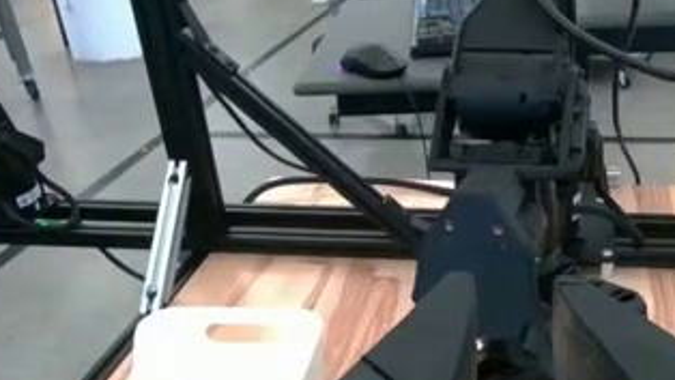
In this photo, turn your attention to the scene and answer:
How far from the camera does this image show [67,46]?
4.593m

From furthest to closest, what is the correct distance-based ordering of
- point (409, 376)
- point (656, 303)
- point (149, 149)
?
1. point (149, 149)
2. point (656, 303)
3. point (409, 376)

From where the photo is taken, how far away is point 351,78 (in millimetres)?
1050

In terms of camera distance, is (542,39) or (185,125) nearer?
(542,39)

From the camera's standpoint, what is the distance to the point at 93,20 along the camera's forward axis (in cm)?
440.1

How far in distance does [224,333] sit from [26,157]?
411 mm

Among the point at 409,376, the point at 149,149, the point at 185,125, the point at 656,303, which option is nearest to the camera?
the point at 409,376

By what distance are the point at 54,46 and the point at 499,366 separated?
5.113 metres

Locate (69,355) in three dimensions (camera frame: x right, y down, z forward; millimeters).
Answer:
(-719, 454, 2046)

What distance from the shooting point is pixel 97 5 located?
4.354m

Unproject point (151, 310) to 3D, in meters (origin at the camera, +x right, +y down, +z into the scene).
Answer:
(-0.169, 0.112, 0.685)

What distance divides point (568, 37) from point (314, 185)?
0.530 meters

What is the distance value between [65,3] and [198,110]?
407.1cm

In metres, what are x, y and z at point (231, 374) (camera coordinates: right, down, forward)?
(-0.079, 0.142, 0.554)

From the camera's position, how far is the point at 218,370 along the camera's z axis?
1.820 ft

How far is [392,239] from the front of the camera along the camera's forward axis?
717 millimetres

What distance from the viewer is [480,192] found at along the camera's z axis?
318 mm

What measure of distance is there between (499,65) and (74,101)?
3835mm

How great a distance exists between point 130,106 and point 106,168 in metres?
0.749

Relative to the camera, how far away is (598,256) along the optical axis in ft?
2.081

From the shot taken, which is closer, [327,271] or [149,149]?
[327,271]

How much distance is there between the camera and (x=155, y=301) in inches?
27.12

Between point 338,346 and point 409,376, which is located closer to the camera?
point 409,376
